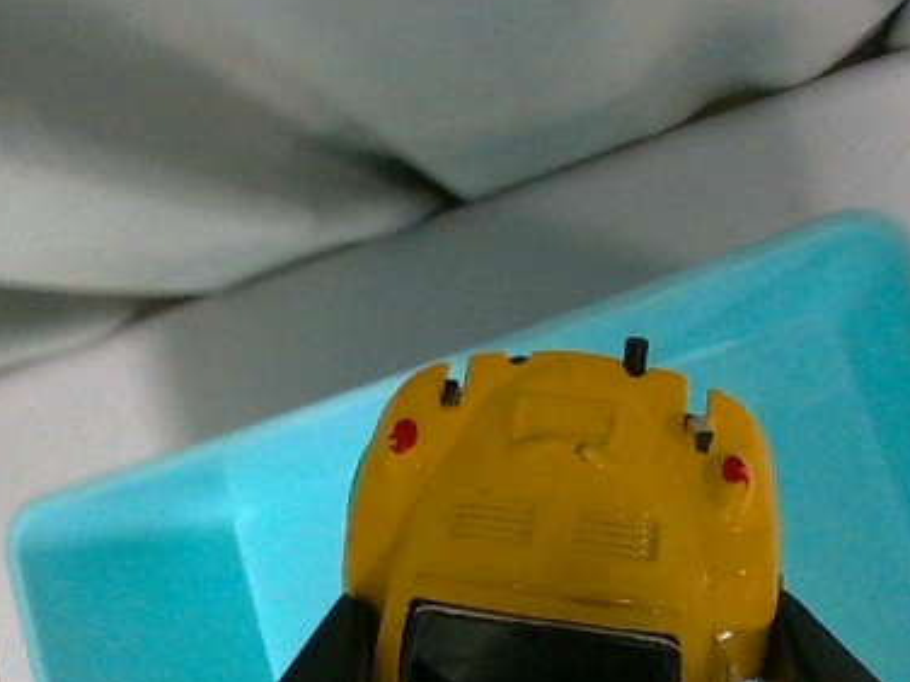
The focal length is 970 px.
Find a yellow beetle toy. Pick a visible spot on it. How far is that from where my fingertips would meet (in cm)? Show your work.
Where the fingertips would meet: at (538, 604), depth ≈ 10.2 cm
Yellow beetle toy: at (553, 654), depth ≈ 8.4 cm
Forward = object depth - fingertip depth = 8.4 - 10.2 = -1.8 cm
Right of the fingertips ≈ 0.0 cm
Down from the fingertips ≈ 0.1 cm
Straight-line distance = sqrt(forward^2 + right^2 + down^2) = sqrt((-1.8)^2 + 0.0^2 + 0.1^2) = 1.8 cm
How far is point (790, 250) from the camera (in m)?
0.20
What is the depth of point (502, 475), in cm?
8.7
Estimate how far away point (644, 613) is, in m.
0.08
